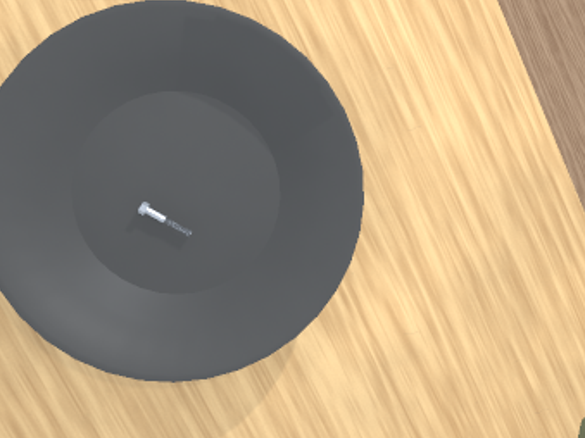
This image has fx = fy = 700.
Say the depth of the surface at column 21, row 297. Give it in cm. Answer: About 28.1 cm.
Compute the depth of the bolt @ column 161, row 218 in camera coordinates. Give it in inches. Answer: About 11.8 in.
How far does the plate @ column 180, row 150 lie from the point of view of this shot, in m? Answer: About 0.302 m.
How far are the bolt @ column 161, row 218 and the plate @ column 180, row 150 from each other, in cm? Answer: About 3.0 cm.
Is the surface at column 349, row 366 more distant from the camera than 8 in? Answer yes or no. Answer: Yes.
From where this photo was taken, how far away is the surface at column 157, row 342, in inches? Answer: About 11.6 in.
